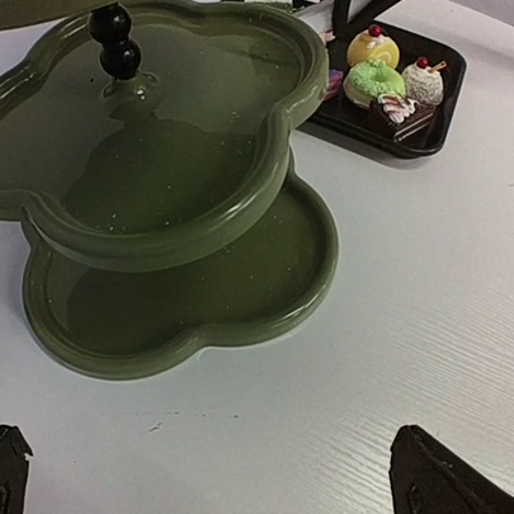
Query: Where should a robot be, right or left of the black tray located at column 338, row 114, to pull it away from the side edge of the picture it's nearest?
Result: left
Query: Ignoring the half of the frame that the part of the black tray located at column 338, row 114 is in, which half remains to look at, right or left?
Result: left
